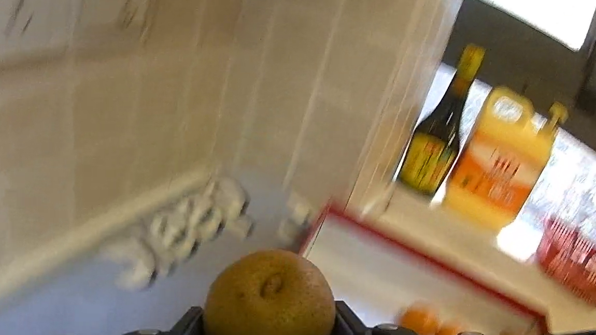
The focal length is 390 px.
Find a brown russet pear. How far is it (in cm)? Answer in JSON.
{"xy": [269, 324], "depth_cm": 11.8}
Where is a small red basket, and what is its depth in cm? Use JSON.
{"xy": [578, 262], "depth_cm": 48.9}
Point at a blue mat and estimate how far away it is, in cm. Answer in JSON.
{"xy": [22, 334], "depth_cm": 26.3}
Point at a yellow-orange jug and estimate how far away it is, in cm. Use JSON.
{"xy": [498, 163], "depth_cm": 54.4}
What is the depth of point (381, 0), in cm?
32.7
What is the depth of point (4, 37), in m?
0.20
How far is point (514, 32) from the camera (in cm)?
49.2
